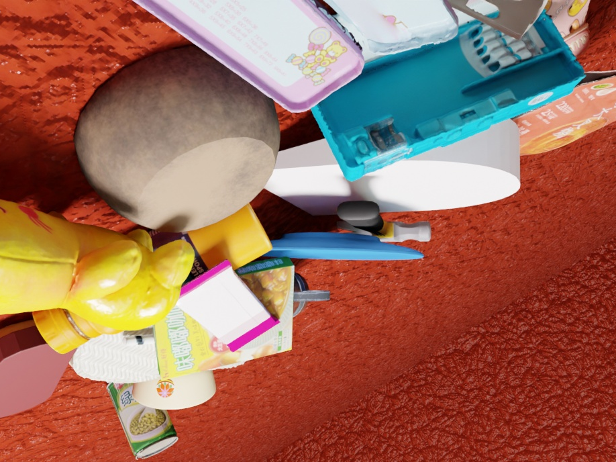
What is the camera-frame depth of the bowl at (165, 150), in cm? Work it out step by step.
Opposite edges: (74, 138), (280, 138)
Real size across the view ≈ 16.5 cm
Size in pixels = 280 - 74 = 206 px
Focal length ≈ 620 px
Depth = focal length * real size / size in pixels = 620 * 16.5 / 206 = 49.7 cm
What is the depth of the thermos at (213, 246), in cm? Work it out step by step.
Opposite edges: (43, 339), (262, 226)
Real size across the view ≈ 24.8 cm
Size in pixels = sqrt((262 - 43)^2 + (339 - 226)^2) = 246 px
Depth = focal length * real size / size in pixels = 620 * 24.8 / 246 = 62.5 cm
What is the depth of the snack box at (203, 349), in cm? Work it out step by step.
Opposite edges: (154, 340), (293, 300)
Real size across the view ≈ 17.3 cm
Size in pixels = sqrt((293 - 154)^2 + (340 - 300)^2) = 145 px
Depth = focal length * real size / size in pixels = 620 * 17.3 / 145 = 74.0 cm
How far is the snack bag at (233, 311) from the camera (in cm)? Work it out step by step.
Opposite edges: (198, 276), (251, 340)
Real size across the view ≈ 9.0 cm
Size in pixels = sqrt((251 - 198)^2 + (340 - 276)^2) = 83 px
Depth = focal length * real size / size in pixels = 620 * 9.0 / 83 = 67.2 cm
